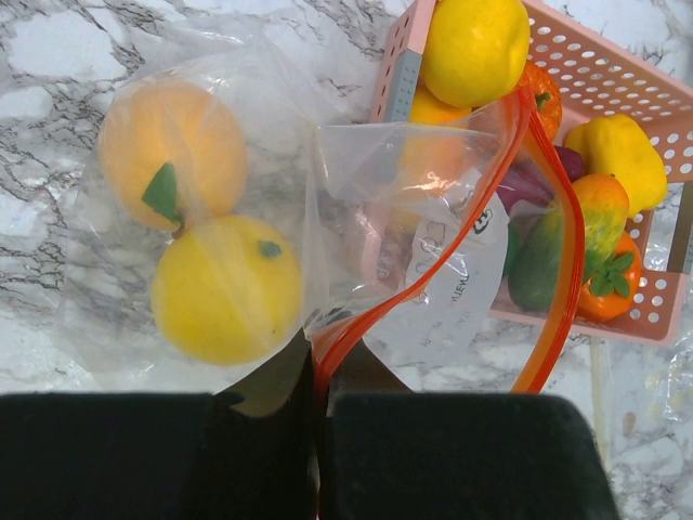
Q1. does the point at x=292, y=288 sit further than 46 cm away from the lens
A1. No.

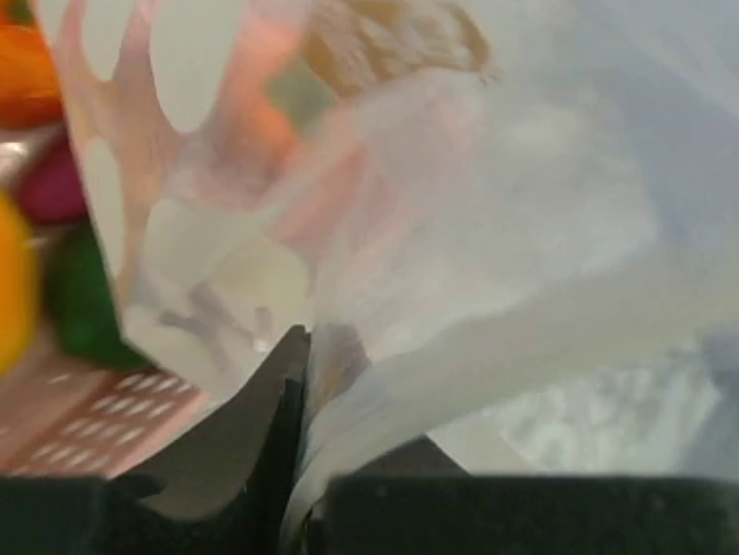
Q2. does the point at x=509, y=440 sit further than 70 cm away from the lens
A2. No.

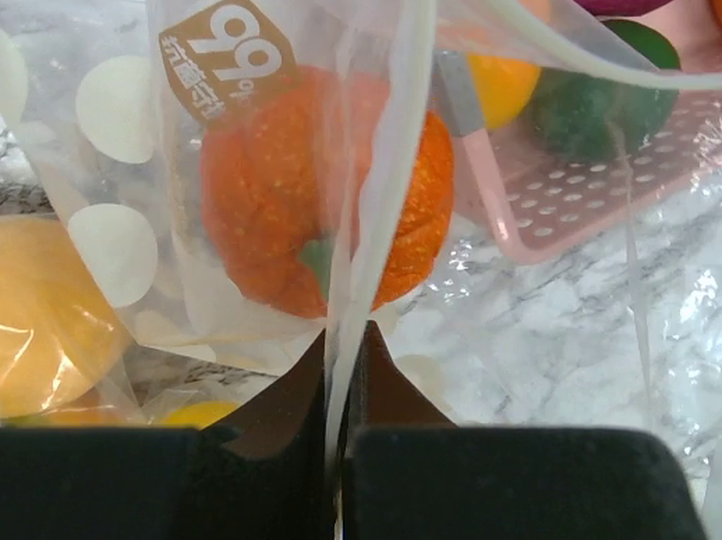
Q3. does the point at x=49, y=162 sit further than 50 cm away from the lens
A3. No.

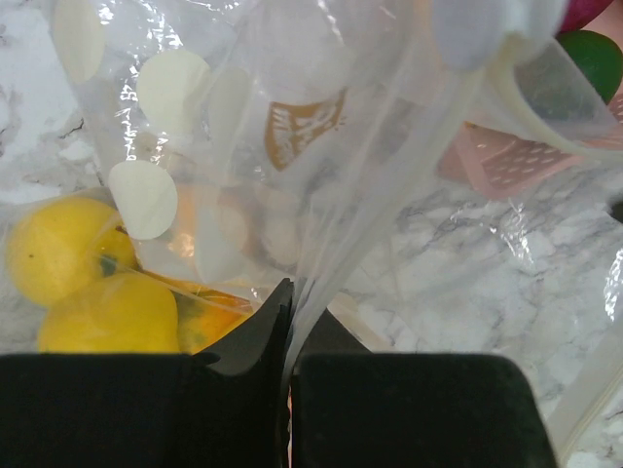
Q4. does the point at x=70, y=113 sit further than 50 cm away from the lens
A4. No.

